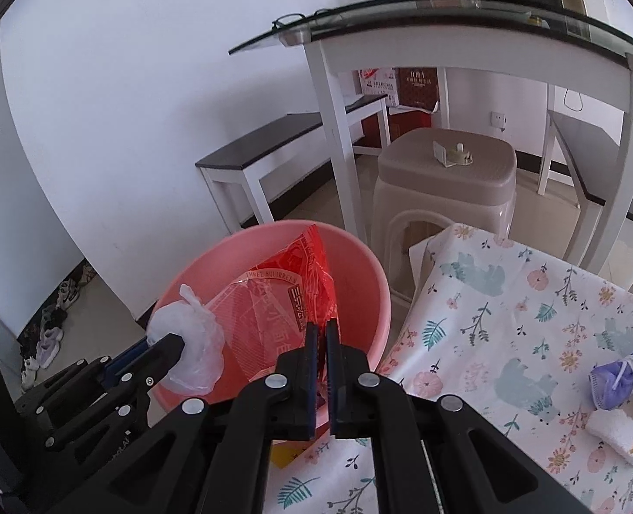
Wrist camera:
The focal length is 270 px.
What's the camera's distance to the beige plastic stool at [449, 180]?
391 mm.
From the viewpoint of this shot, is the low table at [515, 320] under 250 mm away? (Y/N)
Y.
Find the distance between the crumpled white plastic bag at [193, 342] and the camera.
152 mm.
How far does the camera sit from the pink plastic tub at [362, 272]?
224 mm.
Where along the depth axis is the red snack wrapper at [284, 307], counting from the camera?
162 mm.
